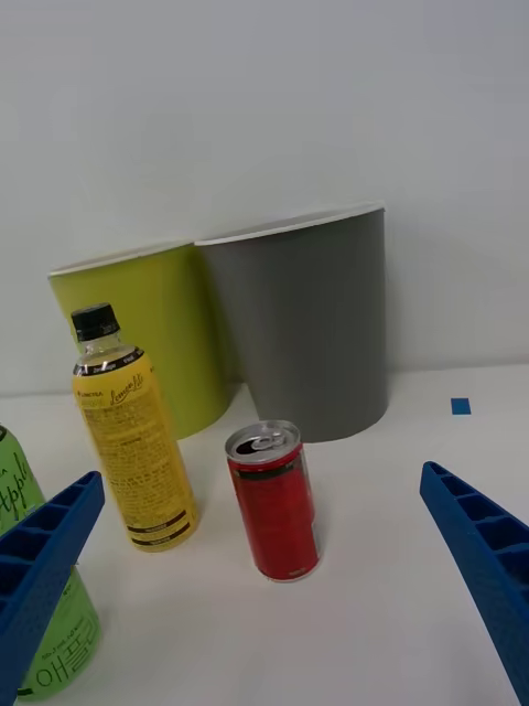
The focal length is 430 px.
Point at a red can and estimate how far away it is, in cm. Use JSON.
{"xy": [274, 499], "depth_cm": 27.9}
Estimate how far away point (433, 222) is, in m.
0.52
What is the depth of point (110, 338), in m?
0.32
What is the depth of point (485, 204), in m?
0.49
